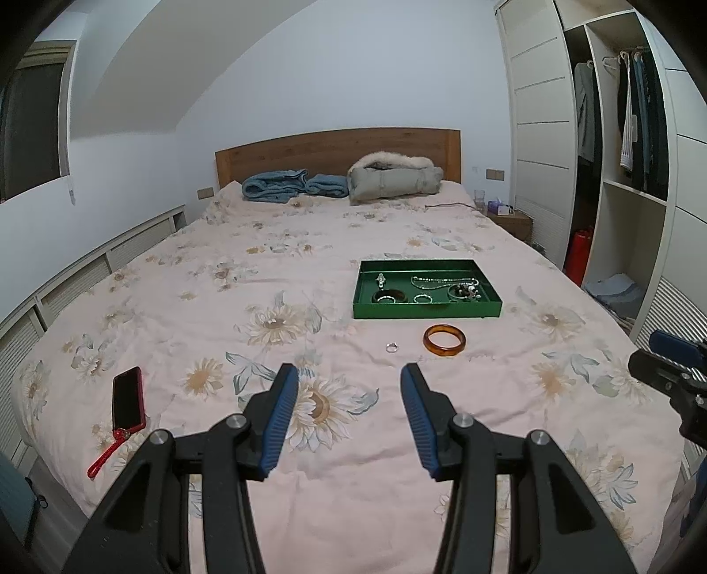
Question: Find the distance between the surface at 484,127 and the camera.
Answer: about 62.7 inches

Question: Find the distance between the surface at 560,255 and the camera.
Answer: about 51.6 inches

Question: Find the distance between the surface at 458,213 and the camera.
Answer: about 49.4 inches

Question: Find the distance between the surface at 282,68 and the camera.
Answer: about 57.4 inches

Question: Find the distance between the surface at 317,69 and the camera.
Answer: about 57.7 inches

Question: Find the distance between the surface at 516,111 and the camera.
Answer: about 56.4 inches

